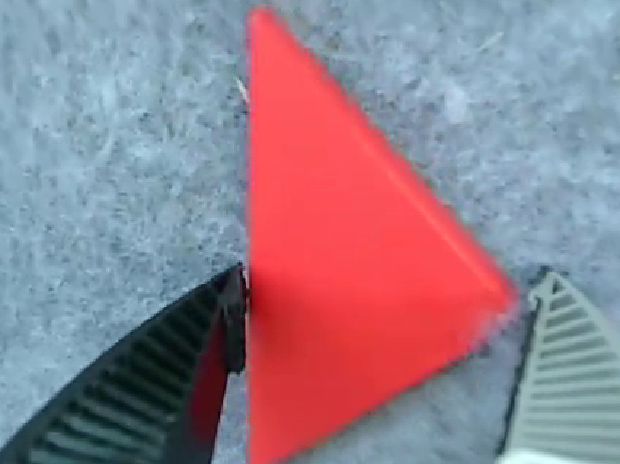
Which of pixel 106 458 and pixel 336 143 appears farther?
pixel 336 143

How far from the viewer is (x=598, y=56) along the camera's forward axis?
0.364 feet

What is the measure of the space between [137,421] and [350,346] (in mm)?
51

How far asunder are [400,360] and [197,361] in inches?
1.69

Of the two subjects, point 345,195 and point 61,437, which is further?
point 345,195

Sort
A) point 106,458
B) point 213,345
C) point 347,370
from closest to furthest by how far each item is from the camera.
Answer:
1. point 106,458
2. point 213,345
3. point 347,370

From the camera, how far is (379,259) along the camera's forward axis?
12.3 centimetres

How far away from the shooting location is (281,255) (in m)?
0.129

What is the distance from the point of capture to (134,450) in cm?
8.6

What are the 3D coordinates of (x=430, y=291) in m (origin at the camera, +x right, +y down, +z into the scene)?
(0.022, 0.011, 0.122)

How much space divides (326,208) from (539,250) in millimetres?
40

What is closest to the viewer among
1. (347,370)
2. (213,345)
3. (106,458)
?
(106,458)

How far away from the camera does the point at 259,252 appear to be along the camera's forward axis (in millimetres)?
130

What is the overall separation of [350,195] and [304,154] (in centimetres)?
1.1

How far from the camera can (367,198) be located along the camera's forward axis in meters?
0.120

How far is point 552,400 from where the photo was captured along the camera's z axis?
0.092m

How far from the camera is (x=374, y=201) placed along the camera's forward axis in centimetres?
11.9

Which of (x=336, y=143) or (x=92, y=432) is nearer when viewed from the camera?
(x=92, y=432)

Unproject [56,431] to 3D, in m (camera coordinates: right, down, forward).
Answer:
(-0.034, 0.026, 0.088)

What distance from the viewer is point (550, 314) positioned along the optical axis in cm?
10.8

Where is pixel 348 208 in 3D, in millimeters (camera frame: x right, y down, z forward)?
(7, -4, 121)

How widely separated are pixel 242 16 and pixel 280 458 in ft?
0.305

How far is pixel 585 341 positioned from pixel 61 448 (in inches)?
2.99
